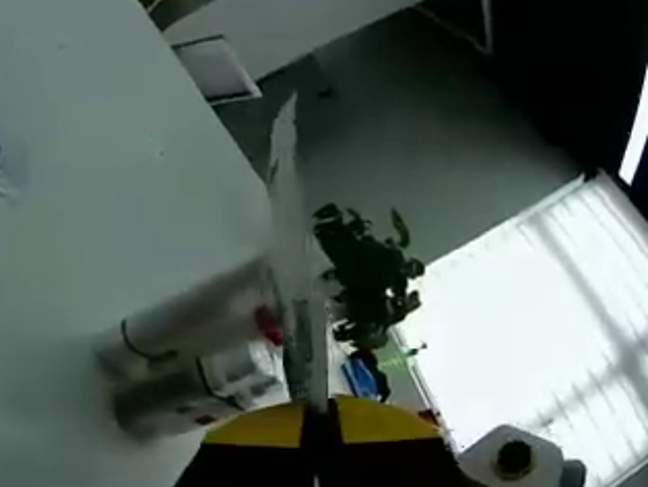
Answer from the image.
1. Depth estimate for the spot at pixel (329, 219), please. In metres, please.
Maybe 1.15 m.
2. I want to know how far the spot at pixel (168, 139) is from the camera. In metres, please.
I'd say 0.71 m.
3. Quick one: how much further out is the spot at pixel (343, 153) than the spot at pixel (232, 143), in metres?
1.92 m more distance.
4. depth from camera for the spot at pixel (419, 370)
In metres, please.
Roughly 2.46 m.
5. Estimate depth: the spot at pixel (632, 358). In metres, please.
I'd say 2.02 m.
